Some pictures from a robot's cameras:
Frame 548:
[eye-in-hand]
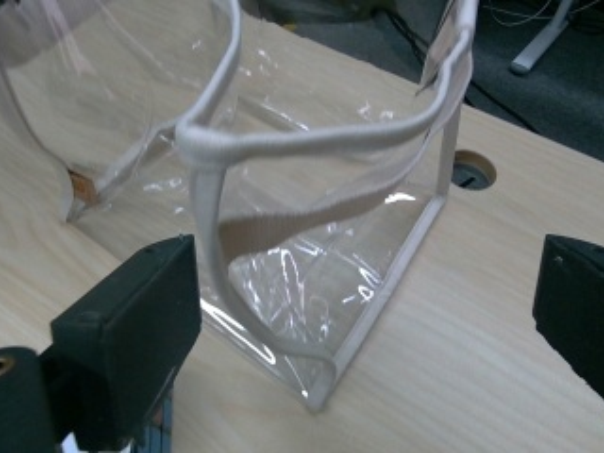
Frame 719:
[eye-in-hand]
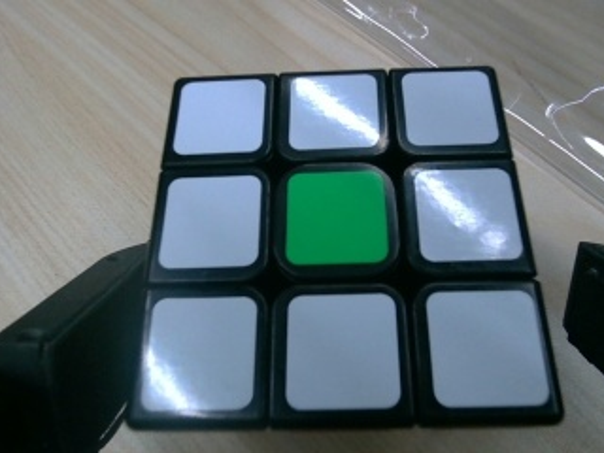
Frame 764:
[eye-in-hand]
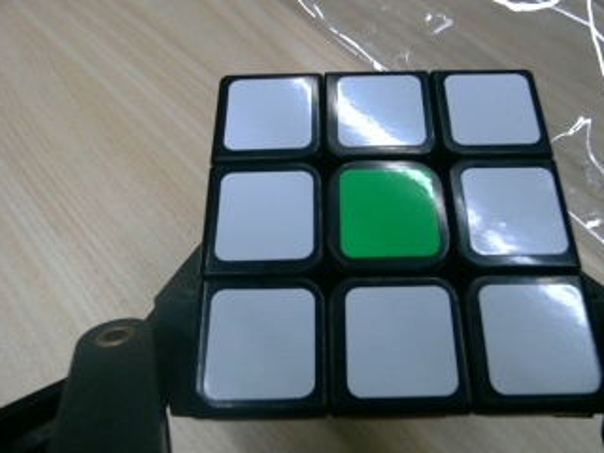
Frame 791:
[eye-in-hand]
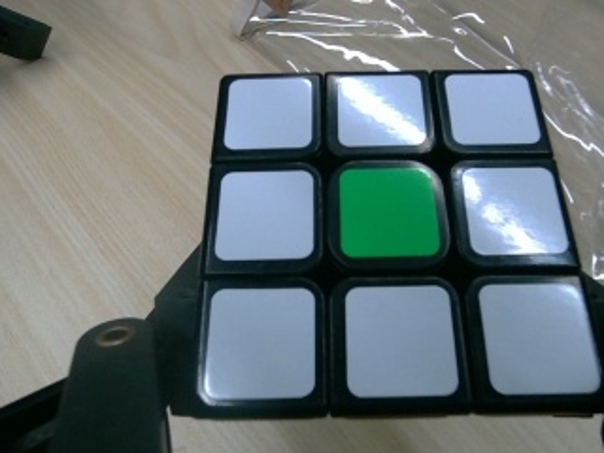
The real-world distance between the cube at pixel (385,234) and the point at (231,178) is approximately 3.1 cm.
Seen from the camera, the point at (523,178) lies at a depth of 7.4 cm.
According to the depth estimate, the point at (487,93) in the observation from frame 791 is 8.1 cm from the camera.
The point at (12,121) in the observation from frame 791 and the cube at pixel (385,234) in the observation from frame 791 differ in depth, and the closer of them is the cube at pixel (385,234) in the observation from frame 791.
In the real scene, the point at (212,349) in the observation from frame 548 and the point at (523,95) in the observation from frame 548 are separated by 153.0 cm, point to point.
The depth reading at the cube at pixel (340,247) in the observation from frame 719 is 5.8 cm.
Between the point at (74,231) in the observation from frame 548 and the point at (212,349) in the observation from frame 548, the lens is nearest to the point at (212,349) in the observation from frame 548.
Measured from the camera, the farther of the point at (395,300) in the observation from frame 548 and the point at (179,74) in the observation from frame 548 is the point at (179,74) in the observation from frame 548.
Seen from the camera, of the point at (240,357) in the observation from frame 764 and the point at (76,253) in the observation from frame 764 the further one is the point at (76,253) in the observation from frame 764.
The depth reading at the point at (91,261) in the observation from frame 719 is 12.5 cm.
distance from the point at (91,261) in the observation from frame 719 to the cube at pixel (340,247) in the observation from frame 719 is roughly 9.4 cm
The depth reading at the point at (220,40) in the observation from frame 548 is 48.3 cm.
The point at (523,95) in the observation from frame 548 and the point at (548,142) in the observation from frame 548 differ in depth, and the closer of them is the point at (548,142) in the observation from frame 548.
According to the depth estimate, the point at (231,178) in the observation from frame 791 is 7.8 cm from the camera.
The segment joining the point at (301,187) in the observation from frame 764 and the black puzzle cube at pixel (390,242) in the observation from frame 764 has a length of 1.9 cm.
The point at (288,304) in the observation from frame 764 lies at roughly 6.9 cm from the camera.
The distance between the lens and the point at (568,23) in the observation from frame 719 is 14.0 cm.
